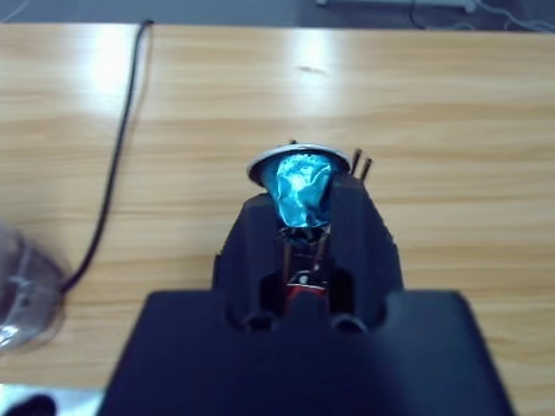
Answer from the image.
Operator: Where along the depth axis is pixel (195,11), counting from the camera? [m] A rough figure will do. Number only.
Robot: 1.63
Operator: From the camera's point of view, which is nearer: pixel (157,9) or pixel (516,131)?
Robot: pixel (516,131)
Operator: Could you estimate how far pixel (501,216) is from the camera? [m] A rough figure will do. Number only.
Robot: 0.39
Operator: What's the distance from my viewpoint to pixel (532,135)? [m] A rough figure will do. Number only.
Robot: 0.44
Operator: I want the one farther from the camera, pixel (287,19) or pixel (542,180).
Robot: pixel (287,19)
